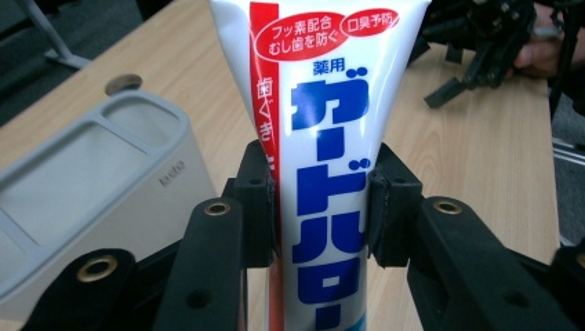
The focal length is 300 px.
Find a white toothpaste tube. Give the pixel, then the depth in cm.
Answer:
(324, 138), 8.5 cm

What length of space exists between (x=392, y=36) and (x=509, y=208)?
0.277 meters

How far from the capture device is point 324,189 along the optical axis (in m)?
0.088

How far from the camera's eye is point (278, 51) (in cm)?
7.9

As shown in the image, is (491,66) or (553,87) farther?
(553,87)

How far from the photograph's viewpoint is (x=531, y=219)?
0.892ft

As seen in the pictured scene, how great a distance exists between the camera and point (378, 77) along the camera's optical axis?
0.082 meters

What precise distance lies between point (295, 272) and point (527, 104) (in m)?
0.405

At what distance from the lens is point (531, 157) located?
31.3 cm

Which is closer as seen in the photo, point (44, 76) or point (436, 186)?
point (436, 186)

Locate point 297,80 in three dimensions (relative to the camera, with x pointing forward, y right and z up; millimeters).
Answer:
(81, 1, 23)

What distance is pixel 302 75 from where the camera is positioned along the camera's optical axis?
8.1 cm

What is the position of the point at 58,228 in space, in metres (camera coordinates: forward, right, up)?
(0.187, -0.148, -0.039)

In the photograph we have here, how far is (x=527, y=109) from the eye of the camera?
0.355m

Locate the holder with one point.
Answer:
(84,186)

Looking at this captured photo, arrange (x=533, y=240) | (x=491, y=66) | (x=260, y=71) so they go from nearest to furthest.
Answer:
(x=260, y=71), (x=533, y=240), (x=491, y=66)

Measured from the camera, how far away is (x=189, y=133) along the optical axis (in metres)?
0.200

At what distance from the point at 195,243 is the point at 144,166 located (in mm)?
136

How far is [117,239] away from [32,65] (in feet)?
6.506
